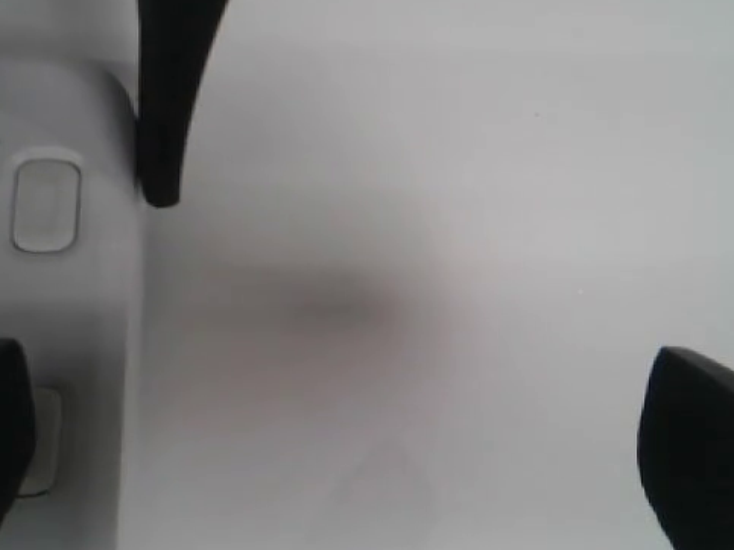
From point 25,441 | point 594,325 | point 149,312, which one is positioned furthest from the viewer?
point 594,325

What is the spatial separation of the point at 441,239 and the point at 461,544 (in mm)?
67

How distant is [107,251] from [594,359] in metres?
0.113

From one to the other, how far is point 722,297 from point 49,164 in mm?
157

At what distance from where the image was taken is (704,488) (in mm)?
108

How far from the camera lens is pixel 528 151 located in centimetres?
18.7

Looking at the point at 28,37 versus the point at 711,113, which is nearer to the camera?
the point at 28,37

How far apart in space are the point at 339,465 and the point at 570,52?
4.68 inches

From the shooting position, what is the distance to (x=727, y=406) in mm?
102

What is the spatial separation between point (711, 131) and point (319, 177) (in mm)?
104

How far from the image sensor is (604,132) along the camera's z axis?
0.193 meters

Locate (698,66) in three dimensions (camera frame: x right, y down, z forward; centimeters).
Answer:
(8.8, -5.6, 20.2)

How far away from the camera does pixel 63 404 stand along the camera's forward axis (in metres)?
0.126

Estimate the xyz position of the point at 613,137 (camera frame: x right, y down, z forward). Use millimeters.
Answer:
(62, -35, 193)

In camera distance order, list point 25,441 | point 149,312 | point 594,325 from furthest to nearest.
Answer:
point 594,325 → point 149,312 → point 25,441

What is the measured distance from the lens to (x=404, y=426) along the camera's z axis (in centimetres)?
16.8

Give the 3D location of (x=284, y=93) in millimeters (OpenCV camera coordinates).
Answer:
(-20, -43, 176)

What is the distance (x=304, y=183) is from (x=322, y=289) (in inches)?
1.00

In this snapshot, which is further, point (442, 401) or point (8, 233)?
point (442, 401)

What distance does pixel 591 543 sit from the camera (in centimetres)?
17.2

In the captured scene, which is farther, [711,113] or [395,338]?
[711,113]

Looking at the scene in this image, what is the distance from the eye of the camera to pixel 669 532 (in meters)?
0.118

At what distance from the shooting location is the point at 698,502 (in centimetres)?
11.0
